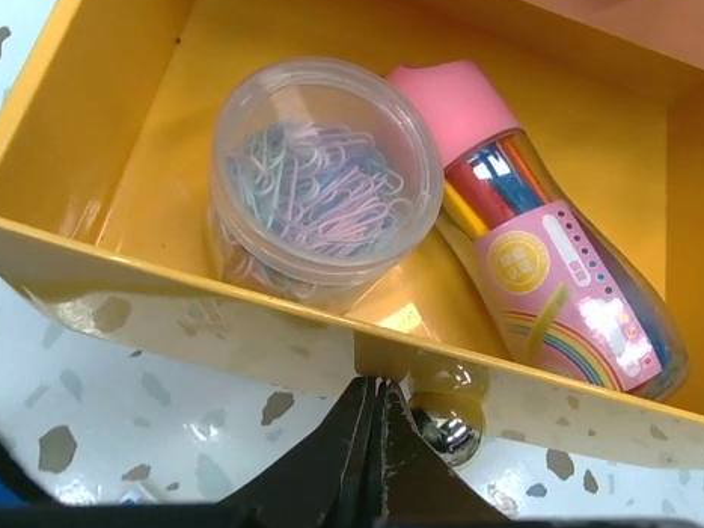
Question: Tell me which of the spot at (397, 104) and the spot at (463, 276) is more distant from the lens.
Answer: the spot at (463, 276)

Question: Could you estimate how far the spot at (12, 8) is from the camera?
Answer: around 30.9 centimetres

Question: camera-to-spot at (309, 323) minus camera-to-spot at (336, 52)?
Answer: around -10.2 centimetres

